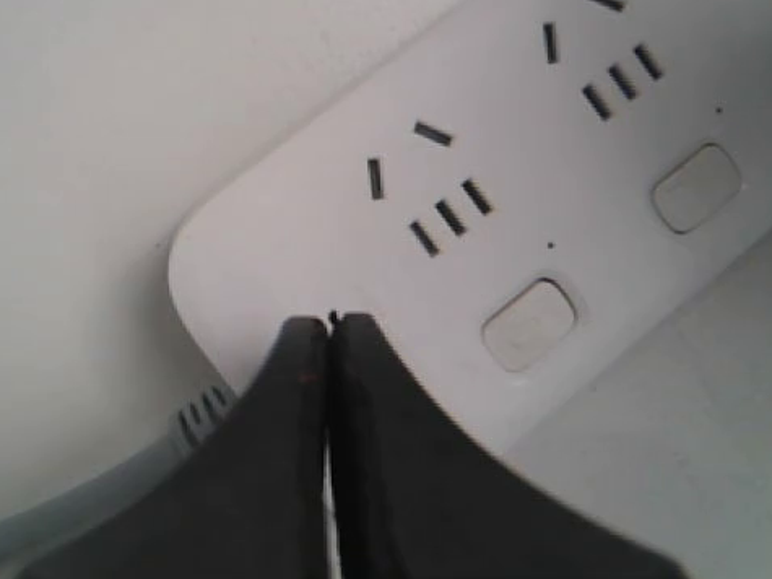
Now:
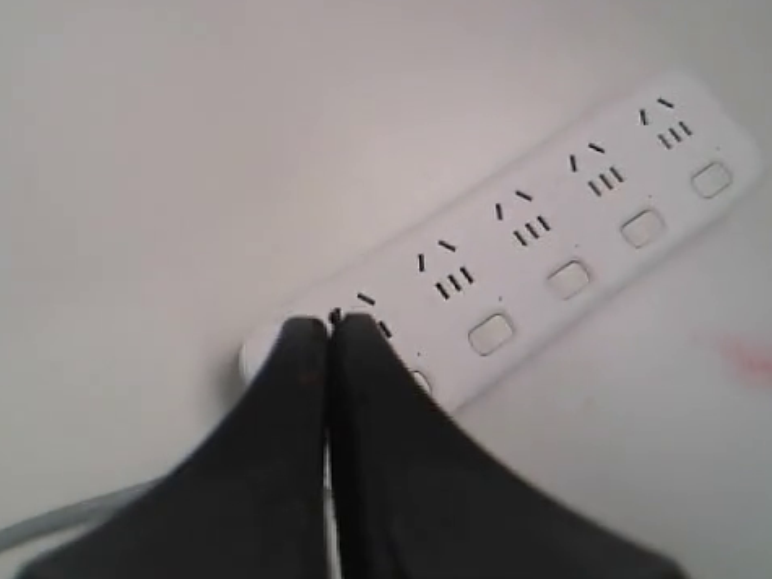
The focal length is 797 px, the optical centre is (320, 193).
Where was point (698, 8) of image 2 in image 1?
out of view
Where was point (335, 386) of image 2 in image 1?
on the gripper
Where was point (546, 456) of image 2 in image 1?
[770, 375]
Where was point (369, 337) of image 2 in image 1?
on the gripper
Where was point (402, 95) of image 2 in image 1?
out of view
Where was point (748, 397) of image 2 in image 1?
out of view
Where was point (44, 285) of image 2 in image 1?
out of view
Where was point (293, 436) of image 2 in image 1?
on the gripper
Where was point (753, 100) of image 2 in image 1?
out of view
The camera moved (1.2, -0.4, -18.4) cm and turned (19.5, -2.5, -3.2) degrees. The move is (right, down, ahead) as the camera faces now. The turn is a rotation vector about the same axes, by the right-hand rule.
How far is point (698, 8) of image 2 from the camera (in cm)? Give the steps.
In image 1: out of view, so can't triangulate
Estimated depth ≈ 42.5 cm
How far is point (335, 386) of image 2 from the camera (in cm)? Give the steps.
In image 1: it moves with the camera, so can't triangulate
Estimated depth ≈ 9.7 cm
